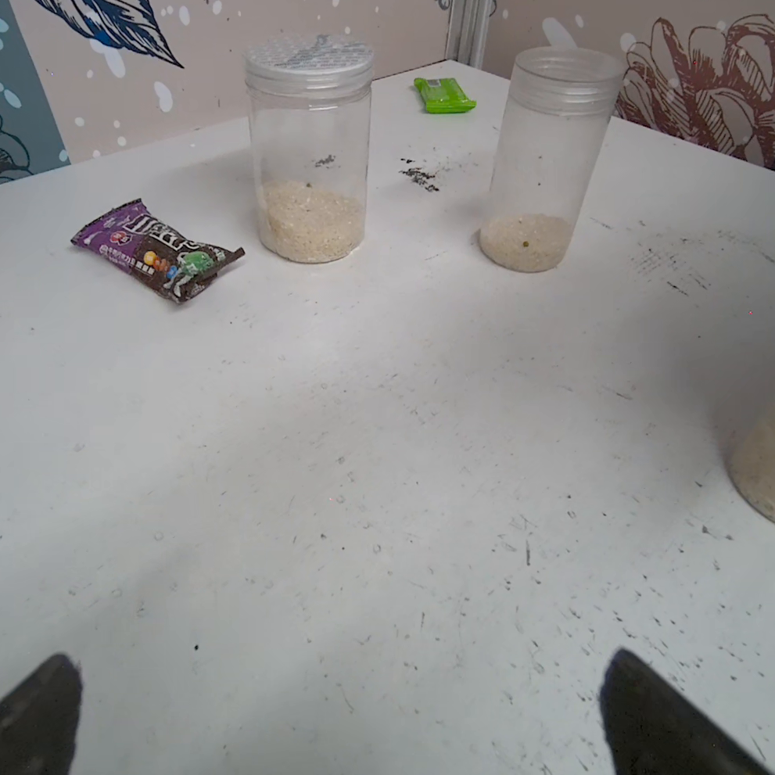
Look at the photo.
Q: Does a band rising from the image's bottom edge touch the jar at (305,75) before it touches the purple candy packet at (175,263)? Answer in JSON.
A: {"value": "no"}
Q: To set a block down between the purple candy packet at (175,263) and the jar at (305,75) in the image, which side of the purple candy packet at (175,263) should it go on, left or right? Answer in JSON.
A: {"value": "right"}
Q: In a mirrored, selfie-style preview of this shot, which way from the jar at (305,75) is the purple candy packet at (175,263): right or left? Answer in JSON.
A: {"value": "right"}
